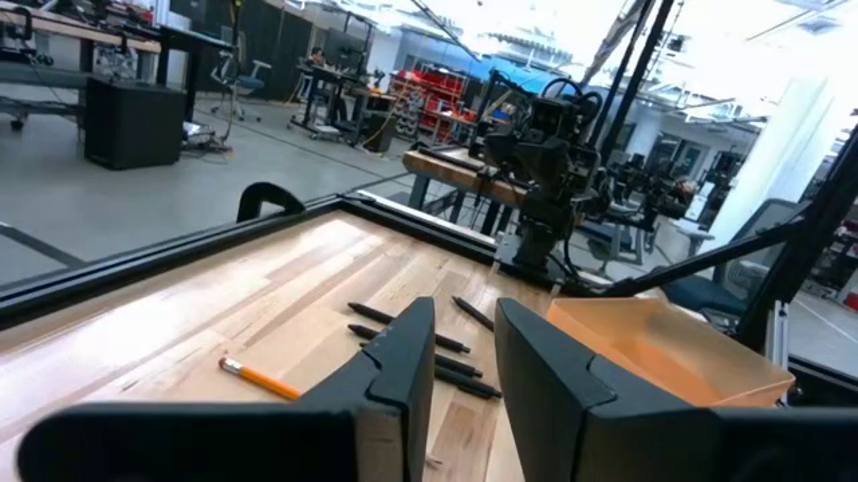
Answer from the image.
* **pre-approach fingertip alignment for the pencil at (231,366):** Left: 172 mm and down: 153 mm
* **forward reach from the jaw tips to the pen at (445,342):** 314 mm
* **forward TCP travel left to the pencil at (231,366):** 194 mm
